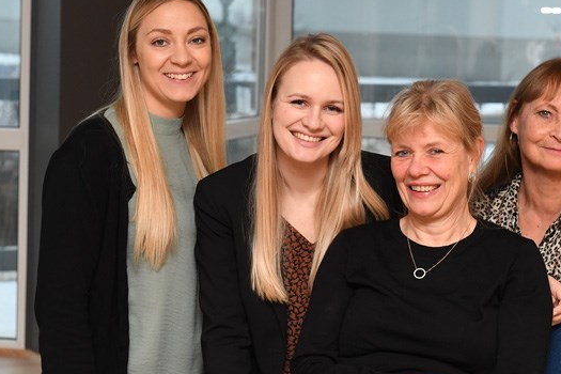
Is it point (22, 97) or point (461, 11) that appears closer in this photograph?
point (22, 97)

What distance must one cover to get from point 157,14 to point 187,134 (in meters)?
0.31

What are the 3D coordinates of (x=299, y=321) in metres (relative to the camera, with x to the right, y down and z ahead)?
(0.04, 0.30, 2.50)

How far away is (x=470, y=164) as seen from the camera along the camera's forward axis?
2.48m

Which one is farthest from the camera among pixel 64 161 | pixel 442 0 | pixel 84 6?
pixel 442 0

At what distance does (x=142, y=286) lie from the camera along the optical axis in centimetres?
246

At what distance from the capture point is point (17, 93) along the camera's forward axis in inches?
216

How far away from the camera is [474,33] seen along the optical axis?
267 inches

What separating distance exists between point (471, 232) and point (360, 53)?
175 inches

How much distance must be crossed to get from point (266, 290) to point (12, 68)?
3397 mm

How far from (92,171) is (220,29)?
3885 millimetres

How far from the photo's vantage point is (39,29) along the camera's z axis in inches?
209

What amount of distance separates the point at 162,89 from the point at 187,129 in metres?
0.18

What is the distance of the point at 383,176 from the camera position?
8.74ft

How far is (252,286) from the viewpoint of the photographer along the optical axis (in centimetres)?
247

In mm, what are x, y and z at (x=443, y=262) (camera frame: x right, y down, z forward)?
(352, 162, 2399)

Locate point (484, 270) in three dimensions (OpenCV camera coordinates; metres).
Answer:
(0.43, 0.18, 2.36)

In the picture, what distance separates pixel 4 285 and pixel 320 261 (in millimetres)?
3513

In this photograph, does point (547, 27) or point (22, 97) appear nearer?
point (22, 97)

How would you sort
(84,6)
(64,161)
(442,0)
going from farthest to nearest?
(442,0) > (84,6) > (64,161)

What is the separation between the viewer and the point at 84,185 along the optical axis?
2321 mm

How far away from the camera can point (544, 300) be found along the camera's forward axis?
232cm

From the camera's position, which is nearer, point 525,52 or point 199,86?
point 199,86
